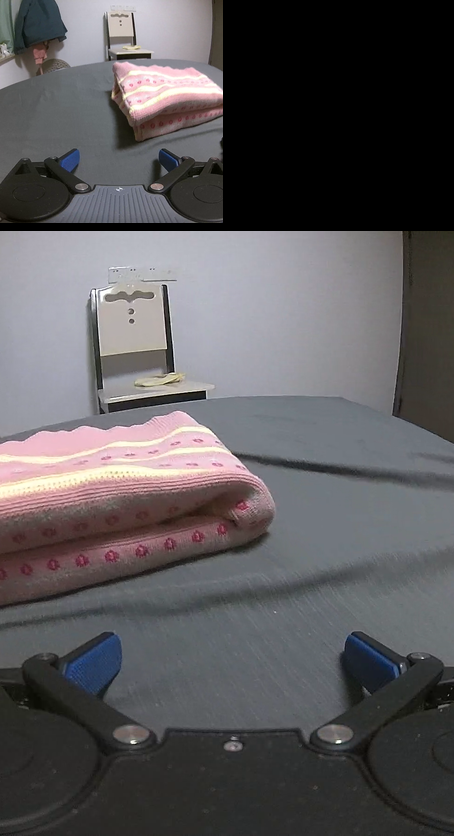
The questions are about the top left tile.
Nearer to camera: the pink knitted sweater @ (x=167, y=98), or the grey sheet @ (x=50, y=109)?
The pink knitted sweater is the nearer one.
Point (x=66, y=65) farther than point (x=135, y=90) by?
That's about 52.8 in.
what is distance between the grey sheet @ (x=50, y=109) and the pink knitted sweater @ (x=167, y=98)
Around 8.3 in.
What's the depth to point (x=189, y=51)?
The camera is 71.8 in from point (x=189, y=51).
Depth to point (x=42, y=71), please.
54.6 in from the camera.
